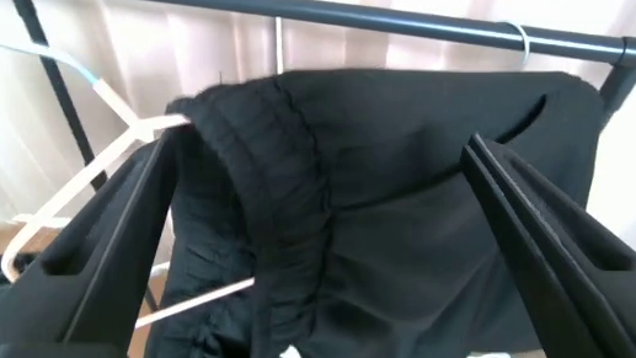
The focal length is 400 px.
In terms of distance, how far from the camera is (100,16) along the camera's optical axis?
0.755 m

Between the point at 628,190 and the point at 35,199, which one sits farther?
the point at 35,199

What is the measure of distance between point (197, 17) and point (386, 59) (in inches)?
14.05

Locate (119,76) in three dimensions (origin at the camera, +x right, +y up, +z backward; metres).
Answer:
(-0.447, 0.230, -0.852)

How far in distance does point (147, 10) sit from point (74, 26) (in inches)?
7.76

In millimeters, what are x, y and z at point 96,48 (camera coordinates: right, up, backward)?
(-478, 281, -808)

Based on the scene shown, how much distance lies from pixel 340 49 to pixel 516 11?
27.2 cm

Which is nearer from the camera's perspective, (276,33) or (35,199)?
(276,33)

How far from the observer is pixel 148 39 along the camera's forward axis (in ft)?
2.545

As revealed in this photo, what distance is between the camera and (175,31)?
0.744 metres

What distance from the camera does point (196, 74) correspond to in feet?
2.647

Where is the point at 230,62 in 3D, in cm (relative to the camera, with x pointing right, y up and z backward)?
(-17.5, 23.1, -76.7)

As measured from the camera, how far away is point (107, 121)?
3.158ft

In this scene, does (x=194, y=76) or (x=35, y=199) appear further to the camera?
(x=35, y=199)

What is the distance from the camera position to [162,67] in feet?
2.667

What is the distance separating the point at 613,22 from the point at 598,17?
0.067 ft

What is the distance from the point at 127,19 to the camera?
74.9 cm

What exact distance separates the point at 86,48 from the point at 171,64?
0.198 m

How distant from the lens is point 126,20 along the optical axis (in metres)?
0.752

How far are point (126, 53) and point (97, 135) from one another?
310mm

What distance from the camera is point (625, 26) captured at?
0.546 meters
